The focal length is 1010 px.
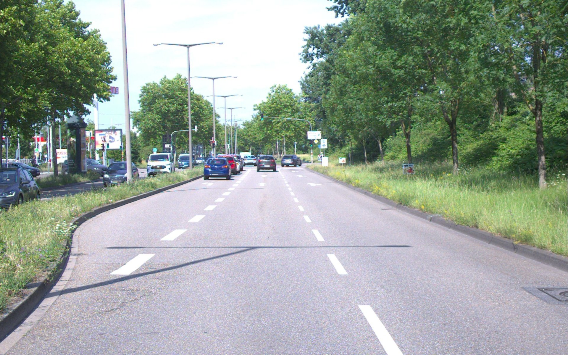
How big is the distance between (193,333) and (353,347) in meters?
1.50

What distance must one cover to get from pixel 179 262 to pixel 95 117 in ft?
193

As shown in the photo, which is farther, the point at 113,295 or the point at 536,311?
the point at 113,295

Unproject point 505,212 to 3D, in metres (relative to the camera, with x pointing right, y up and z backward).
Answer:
(4.60, -0.79, -20.88)

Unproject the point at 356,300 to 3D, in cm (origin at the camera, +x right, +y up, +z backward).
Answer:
(82, -137, -1104)

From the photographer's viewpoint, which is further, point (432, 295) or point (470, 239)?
point (470, 239)

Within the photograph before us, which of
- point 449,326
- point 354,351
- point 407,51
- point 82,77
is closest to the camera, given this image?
point 354,351

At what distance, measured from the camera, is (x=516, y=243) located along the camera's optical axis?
56.2ft

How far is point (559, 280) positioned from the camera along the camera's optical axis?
13.0 m

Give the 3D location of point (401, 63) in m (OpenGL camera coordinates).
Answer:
(5.16, 4.74, -43.88)

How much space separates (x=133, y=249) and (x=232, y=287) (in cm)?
540

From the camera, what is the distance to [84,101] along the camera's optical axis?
237 feet

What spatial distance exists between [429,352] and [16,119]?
56135mm

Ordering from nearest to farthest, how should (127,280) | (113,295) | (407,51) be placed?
(113,295), (127,280), (407,51)

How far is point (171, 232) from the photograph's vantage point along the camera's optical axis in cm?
2124

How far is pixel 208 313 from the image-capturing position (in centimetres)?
1004

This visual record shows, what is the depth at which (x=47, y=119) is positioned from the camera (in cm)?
6067

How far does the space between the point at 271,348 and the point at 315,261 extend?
7128mm

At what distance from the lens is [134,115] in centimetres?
4278

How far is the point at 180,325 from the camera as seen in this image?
30.4ft

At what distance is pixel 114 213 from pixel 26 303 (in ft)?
62.4

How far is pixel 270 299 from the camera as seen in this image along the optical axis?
11136 millimetres

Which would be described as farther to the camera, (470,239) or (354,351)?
(470,239)
